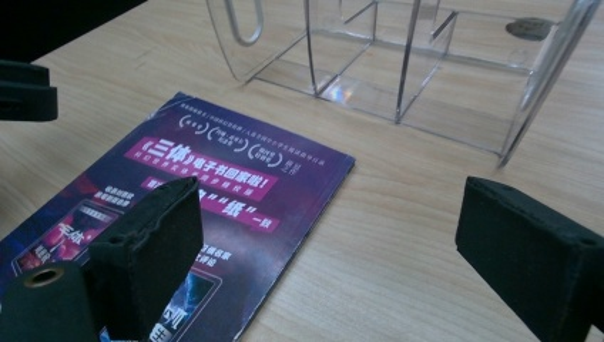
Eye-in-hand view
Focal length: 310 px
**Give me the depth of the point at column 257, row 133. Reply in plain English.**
The point at column 257, row 133 is at a depth of 25.2 centimeters.

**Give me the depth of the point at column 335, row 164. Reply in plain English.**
The point at column 335, row 164 is at a depth of 22.4 centimeters.

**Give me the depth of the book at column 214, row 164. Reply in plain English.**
The book at column 214, row 164 is at a depth of 23.8 centimeters.

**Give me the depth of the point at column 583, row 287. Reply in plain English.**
The point at column 583, row 287 is at a depth of 6.1 centimeters.

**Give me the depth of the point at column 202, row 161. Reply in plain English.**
The point at column 202, row 161 is at a depth of 24.1 centimeters.

